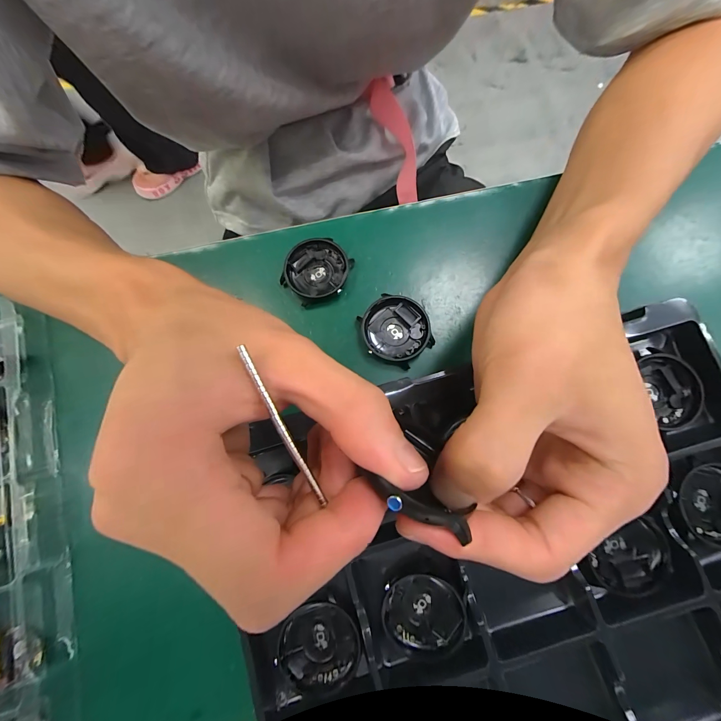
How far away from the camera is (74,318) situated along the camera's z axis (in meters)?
0.17

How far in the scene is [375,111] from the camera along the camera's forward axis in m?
0.39

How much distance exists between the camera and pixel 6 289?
0.18 meters

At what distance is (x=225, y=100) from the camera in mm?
243

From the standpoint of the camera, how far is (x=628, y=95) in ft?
0.63

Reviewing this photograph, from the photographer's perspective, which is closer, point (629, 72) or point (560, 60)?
point (629, 72)

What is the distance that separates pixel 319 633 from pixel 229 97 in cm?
37.5

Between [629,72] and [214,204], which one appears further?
[214,204]

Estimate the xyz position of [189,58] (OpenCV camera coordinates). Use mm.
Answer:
(-117, -207, 213)

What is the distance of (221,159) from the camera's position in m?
0.41

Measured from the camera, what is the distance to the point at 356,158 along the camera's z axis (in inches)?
15.26

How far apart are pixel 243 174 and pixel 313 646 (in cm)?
47.3

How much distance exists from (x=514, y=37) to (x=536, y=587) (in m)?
1.96

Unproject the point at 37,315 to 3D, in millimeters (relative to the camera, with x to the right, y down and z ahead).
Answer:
(-230, -32, 222)

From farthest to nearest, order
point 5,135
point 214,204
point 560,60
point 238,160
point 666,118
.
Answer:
point 560,60, point 214,204, point 238,160, point 5,135, point 666,118

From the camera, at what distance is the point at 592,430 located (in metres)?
0.10

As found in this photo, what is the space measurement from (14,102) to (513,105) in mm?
1638

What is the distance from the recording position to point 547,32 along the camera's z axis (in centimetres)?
127.5

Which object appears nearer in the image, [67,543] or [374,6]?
[67,543]

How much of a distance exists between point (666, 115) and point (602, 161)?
1.60 inches

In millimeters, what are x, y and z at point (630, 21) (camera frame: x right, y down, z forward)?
(181, -228, 209)

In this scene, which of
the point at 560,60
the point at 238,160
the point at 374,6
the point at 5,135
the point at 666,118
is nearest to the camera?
the point at 666,118

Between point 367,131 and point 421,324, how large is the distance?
31.5 cm
